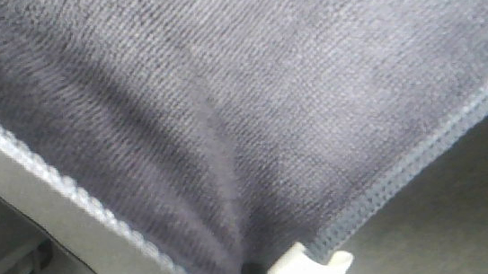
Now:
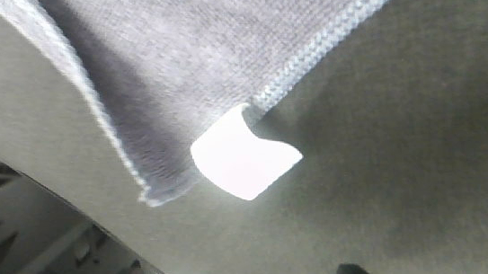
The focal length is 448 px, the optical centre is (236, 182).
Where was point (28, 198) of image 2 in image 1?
out of view
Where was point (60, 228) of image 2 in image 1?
[6, 247]
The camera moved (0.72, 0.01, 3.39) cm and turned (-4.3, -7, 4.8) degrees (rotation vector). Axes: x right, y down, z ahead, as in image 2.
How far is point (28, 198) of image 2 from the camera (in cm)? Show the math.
Same point in image 1: out of view, so can't triangulate
Depth by eye: about 46.1 cm
